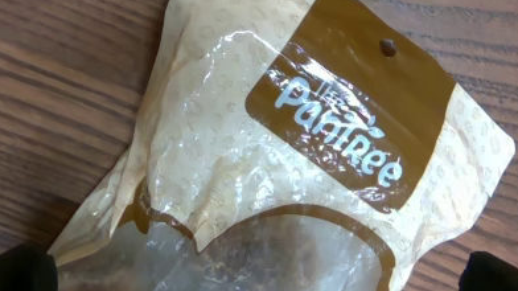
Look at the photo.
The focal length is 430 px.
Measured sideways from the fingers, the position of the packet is 2.2 cm right.
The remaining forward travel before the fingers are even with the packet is 6.0 cm.
